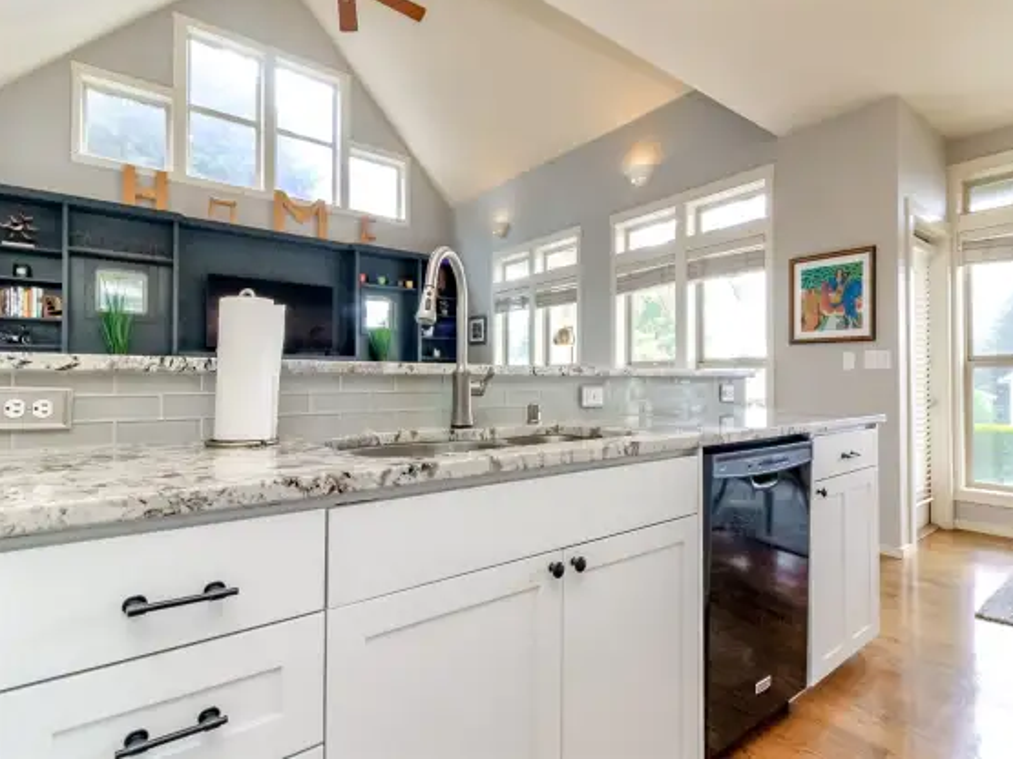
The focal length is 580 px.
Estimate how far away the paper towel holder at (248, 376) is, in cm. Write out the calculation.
Edges: (251, 289), (241, 445)
Physical span: about 31.9 cm
Span in the image = sqrt((251 - 241)^2 + (445 - 289)^2) = 156 px
Depth = focal length * physical span / span in the image = 580 * 31.9 / 156 = 118.6 cm
